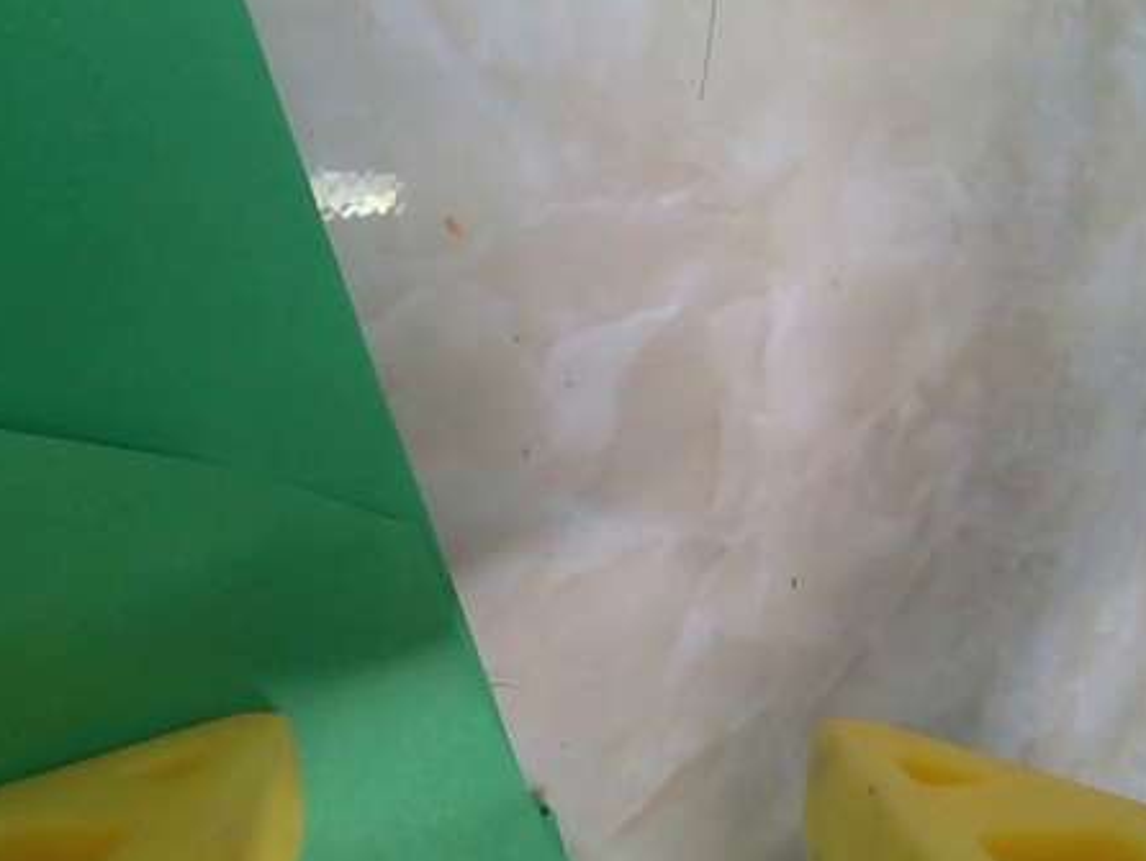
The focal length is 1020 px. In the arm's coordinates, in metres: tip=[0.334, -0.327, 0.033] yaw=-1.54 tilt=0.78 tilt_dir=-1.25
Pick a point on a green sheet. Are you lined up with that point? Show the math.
Green sheet: pixel (78, 492)
Where the gripper would land if it went straight down: (451, 700)
Error right in the picture ≈ -0.034 m
Error up in the picture ≈ 0.030 m
Picture right, in the arm's axes = (cos(yaw), sin(yaw)) = (cos(-1.54), sin(-1.54)) = (0.031, -1.000)
Picture up, in the arm's axes = (-sin(yaw), cos(yaw)) = (1.000, 0.031)
Move = error right * picture right + error up * picture up = -0.034 * (0.031, -1.000) + 0.030 * (1.000, 0.031) = (0.029, 0.035) m
Target = tip + move = (0.334, -0.327) + (0.029, 0.035) = (0.363, -0.292) m
Distance to move = sqrt(0.029^2 + 0.035^2) = 0.045 m
Lined up (within 0.02 m)? 0.045 >= 0.02, so no
